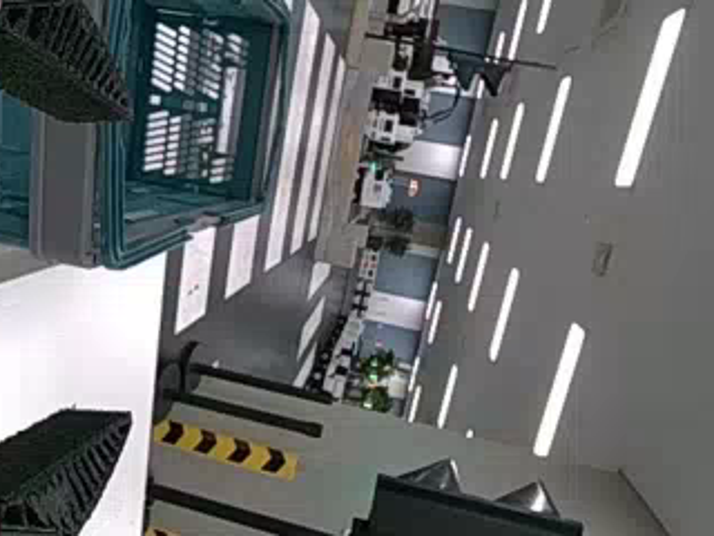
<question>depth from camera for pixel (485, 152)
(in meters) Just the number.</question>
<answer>11.411</answer>
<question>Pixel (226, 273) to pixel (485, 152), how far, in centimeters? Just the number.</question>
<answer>942.5</answer>
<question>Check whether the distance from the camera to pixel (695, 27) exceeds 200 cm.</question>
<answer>Yep</answer>
